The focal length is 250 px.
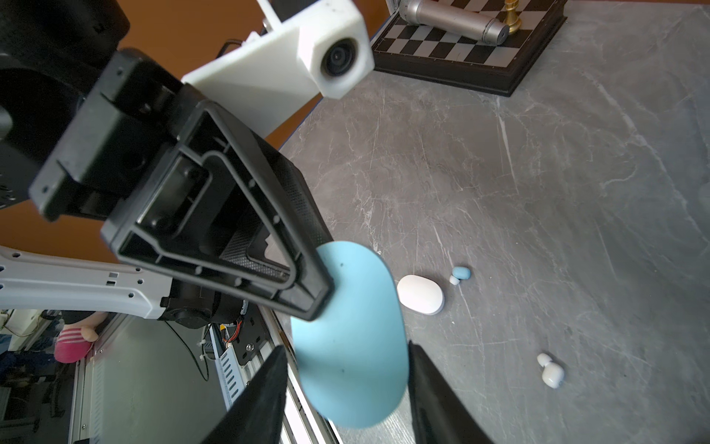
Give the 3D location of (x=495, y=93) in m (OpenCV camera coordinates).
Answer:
(0.242, -0.188, 0.406)

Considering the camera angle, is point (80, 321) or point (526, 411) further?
point (80, 321)

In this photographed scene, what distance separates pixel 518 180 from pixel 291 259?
363mm

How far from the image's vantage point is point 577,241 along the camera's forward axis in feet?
0.931

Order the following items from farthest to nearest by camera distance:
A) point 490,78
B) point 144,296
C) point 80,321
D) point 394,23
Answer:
point 80,321
point 394,23
point 490,78
point 144,296

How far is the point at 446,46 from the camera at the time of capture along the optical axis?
1.475 feet

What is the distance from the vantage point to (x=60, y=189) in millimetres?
86

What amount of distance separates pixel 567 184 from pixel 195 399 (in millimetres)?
671

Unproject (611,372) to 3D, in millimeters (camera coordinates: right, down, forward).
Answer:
(249, 137, 234)

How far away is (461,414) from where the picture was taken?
0.064 m

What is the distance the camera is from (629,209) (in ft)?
0.897

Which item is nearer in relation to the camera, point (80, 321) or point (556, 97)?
point (556, 97)

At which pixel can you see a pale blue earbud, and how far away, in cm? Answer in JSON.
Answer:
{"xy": [460, 273], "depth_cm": 31.7}

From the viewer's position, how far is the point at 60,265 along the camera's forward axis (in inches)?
11.78

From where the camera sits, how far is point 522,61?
37.2cm

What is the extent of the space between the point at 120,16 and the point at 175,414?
1.947ft

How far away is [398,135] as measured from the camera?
1.548 feet

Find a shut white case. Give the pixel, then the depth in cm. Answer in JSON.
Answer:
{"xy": [420, 294], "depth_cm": 31.8}
